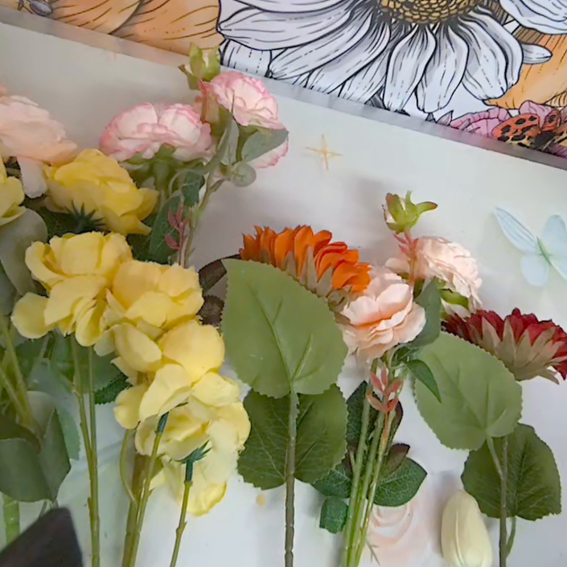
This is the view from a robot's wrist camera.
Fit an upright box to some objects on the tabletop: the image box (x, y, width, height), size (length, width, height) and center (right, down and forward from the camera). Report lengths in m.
yellow flower: [13, 232, 118, 115], [0.052, 0.047, 0.062], [-0.113, 0.008, 0.310] m

